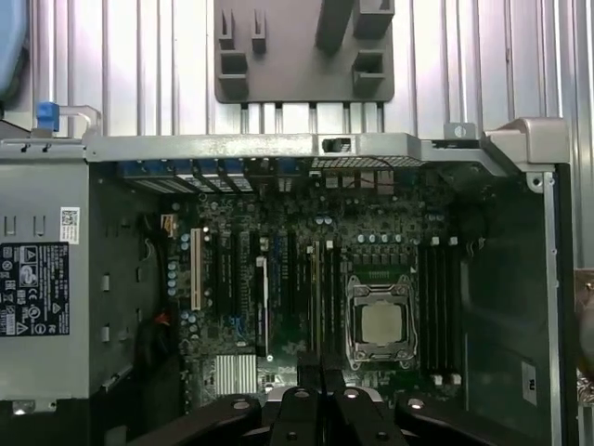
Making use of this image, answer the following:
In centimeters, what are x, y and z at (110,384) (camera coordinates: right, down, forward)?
(-14.0, 11.8, 27.7)

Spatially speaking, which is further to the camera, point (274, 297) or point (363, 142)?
point (274, 297)

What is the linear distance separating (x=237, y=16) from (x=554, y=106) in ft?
1.283

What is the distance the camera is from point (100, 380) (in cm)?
26.7

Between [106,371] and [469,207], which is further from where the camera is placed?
[469,207]

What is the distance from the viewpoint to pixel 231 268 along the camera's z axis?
394 millimetres

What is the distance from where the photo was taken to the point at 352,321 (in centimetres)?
39.8

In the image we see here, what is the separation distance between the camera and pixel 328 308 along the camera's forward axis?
400 mm

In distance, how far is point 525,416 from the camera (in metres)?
0.295

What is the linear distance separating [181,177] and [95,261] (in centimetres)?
9.2

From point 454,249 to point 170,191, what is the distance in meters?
0.311

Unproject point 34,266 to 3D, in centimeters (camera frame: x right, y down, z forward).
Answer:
(-17.9, 2.6, 25.0)

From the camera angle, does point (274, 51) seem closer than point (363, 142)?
No

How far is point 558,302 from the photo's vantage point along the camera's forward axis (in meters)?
0.259

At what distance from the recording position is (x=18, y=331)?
24.9cm

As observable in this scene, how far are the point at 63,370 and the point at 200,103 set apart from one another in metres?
0.302

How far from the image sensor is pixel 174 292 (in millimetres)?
389

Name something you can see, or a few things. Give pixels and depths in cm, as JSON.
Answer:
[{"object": "processor", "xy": [380, 321], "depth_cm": 39.5}]
